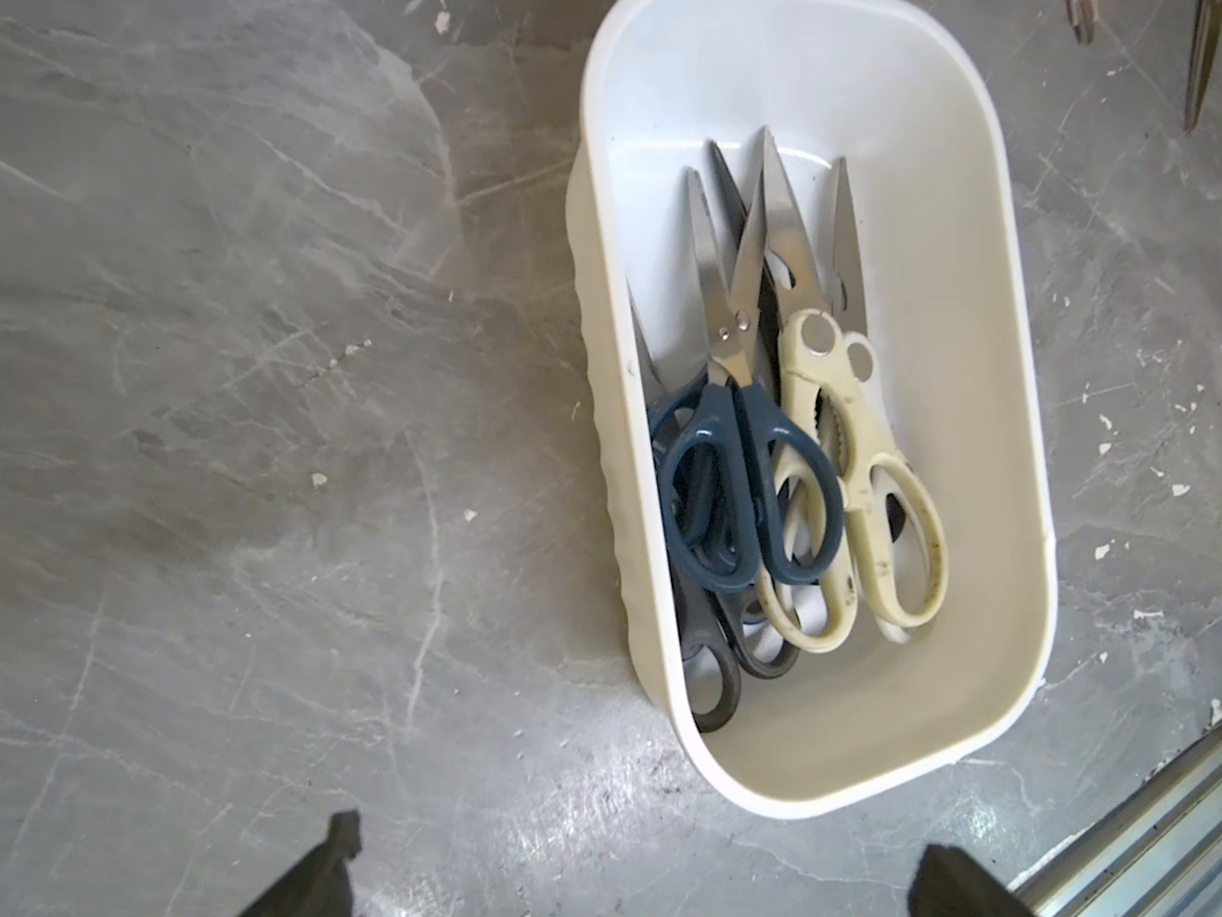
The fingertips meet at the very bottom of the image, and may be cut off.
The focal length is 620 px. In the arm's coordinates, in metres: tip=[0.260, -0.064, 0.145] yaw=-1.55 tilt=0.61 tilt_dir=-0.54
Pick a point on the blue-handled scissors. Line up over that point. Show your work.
Blue-handled scissors: pixel (738, 427)
Where the gripper would land: (495, 693)
Gap right in the image ≈ 0.082 m
Gap up in the image ≈ 0.089 m
Image right, in the arm's axes = (cos(yaw), sin(yaw)) = (cos(-1.55), sin(-1.55)) = (0.021, -1.000)
Image up, in the arm's axes = (-sin(yaw), cos(yaw)) = (1.000, 0.021)
Move = gap right × image right + gap up × image up = 0.082 × (0.021, -1.000) + 0.089 × (1.000, 0.021) = (0.091, -0.080) m
Goal = tip + move = (0.260, -0.064) + (0.091, -0.080) = (0.351, -0.144) m
Distance to move = √(0.091² + (-0.080)²) = 0.121 m
Lined up to begin with (within 0.02 m)? 0.121 ≥ 0.02, so no
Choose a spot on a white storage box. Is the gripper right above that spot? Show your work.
White storage box: pixel (842, 68)
Where the gripper would land: (495, 693)
Gap right in the image ≈ 0.120 m
Gap up in the image ≈ 0.216 m
Image right, in the arm's axes = (cos(yaw), sin(yaw)) = (cos(-1.55), sin(-1.55)) = (0.021, -1.000)
Image up, in the arm's axes = (-sin(yaw), cos(yaw)) = (1.000, 0.021)
Move = gap right × image right + gap up × image up = 0.120 × (0.021, -1.000) + 0.216 × (1.000, 0.021) = (0.219, -0.115) m
Goal = tip + move = (0.260, -0.064) + (0.219, -0.115) = (0.479, -0.179) m
Distance to move = √(0.219² + (-0.115)²) = 0.247 m
Lined up (within 0.02 m)? 0.247 ≥ 0.02, so no
